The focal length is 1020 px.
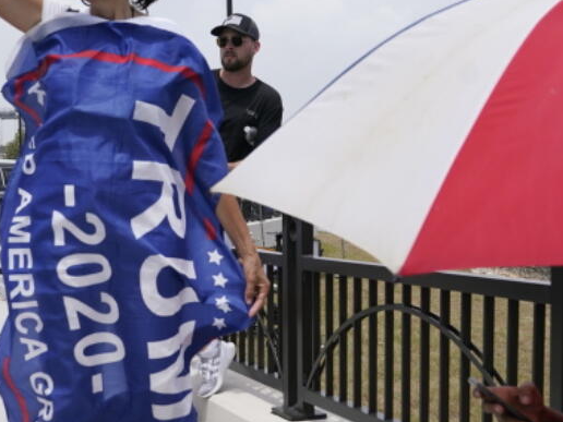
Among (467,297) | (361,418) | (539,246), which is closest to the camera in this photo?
(539,246)

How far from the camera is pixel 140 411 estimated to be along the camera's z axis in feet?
9.79

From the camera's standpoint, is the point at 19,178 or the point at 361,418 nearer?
the point at 19,178

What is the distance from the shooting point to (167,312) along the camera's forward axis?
2978 millimetres

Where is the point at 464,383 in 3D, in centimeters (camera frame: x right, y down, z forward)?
(63, 60, 358)

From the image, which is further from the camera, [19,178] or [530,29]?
[19,178]

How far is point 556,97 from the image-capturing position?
1.55 meters

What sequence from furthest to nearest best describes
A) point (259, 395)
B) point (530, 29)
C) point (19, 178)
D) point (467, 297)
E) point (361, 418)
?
point (259, 395)
point (361, 418)
point (467, 297)
point (19, 178)
point (530, 29)

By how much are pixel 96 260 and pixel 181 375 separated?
46cm

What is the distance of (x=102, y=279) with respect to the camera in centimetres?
289

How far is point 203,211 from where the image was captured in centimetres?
313

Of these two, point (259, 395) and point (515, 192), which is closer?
point (515, 192)

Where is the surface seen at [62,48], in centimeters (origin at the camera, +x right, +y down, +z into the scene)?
(-63, -47, 291)

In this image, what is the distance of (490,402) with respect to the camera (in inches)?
84.6

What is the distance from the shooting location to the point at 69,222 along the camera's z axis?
9.39 ft

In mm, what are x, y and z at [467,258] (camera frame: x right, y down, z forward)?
(258, 67, 1435)

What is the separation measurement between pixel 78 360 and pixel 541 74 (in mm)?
1736

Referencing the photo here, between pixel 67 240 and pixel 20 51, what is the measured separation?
0.58m

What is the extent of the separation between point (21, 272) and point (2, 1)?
0.79 metres

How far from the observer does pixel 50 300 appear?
9.41 ft

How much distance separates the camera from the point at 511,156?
1534 mm

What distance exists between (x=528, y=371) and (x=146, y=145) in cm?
525

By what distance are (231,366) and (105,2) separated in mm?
3039
